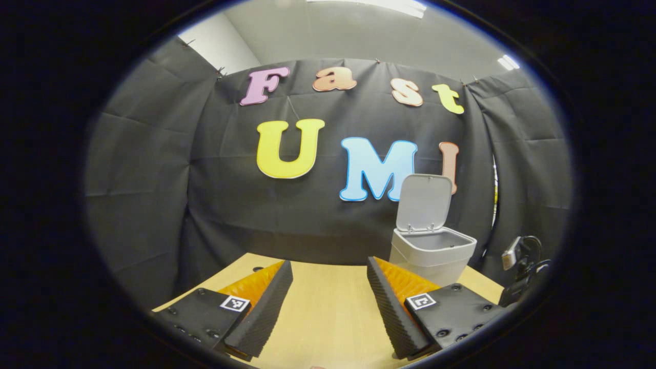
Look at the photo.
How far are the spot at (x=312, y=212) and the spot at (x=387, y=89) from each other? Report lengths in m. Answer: 0.898 m.
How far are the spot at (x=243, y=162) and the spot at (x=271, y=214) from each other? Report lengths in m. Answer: 0.348 m.
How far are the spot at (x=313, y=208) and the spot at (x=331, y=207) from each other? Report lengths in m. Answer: 0.085 m.
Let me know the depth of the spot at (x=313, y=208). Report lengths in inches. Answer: 30.1 in.
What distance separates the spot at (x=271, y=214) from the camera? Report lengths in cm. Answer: 77.7 cm.
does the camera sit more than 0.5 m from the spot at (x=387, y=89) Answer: Yes.
